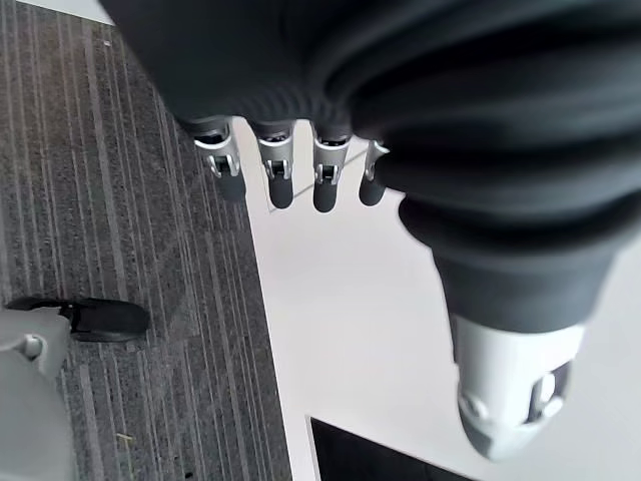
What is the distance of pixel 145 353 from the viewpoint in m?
0.569

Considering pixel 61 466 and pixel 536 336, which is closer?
pixel 536 336

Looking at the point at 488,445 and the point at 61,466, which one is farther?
the point at 61,466

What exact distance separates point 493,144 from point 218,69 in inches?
2.31

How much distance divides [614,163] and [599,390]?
1.004 feet

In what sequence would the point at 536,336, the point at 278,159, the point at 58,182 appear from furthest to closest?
the point at 58,182, the point at 278,159, the point at 536,336

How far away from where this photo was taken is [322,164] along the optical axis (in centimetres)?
15.5

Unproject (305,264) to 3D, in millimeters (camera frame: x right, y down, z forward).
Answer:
(-42, 8, 580)

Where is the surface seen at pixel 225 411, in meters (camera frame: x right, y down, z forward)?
(-0.206, 0.305, 0.632)

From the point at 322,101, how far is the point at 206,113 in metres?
0.039

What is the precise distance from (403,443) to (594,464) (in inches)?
8.78

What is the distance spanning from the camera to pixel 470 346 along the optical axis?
0.230 feet

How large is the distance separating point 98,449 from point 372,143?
64.4 cm

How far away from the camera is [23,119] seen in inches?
20.64

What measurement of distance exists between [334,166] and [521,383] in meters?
0.121

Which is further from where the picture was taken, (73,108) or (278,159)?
(73,108)

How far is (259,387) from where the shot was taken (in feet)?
2.239

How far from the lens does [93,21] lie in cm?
61.5

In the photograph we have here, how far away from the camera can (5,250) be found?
0.484 meters

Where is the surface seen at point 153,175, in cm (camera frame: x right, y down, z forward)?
(-35.4, -17.0, 63.6)

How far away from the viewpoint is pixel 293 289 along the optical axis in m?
0.622

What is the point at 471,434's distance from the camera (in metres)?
0.078

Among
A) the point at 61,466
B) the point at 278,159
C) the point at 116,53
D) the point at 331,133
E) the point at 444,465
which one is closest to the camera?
the point at 331,133
